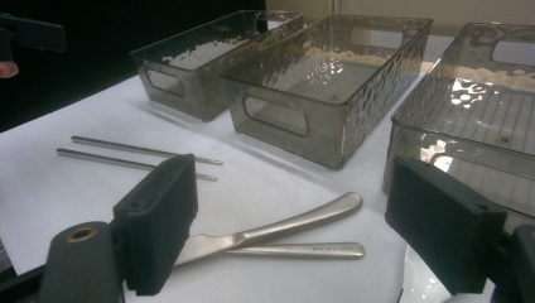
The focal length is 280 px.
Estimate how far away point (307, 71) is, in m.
0.45
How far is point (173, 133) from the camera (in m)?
0.37
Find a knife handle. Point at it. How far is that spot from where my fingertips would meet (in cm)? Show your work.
Where the fingertips would meet: at (288, 167), depth ≈ 11.2 cm
Knife handle: at (342, 206), depth ≈ 23.9 cm
Ahead = object depth − fingertip depth = 23.9 − 11.2 = 12.7 cm
Right of the fingertips ≈ 5.7 cm
Down from the fingertips ≈ 4.1 cm
Straight-line distance = √(ahead² + right² + down²) = √(12.7² + 5.7² + 4.1²) = 14.5 cm
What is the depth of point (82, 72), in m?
0.55
